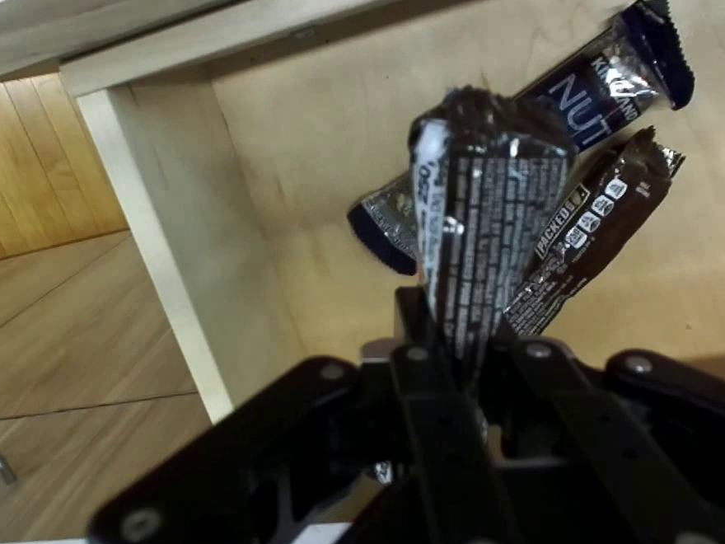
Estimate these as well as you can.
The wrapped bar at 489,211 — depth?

12.4 centimetres.

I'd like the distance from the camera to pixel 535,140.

11.9 centimetres.

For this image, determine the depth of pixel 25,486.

37.6 centimetres.

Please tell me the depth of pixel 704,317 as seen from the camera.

30.0 centimetres.

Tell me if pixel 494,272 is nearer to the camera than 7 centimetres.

No.

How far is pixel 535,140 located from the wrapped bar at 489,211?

1.6 centimetres.

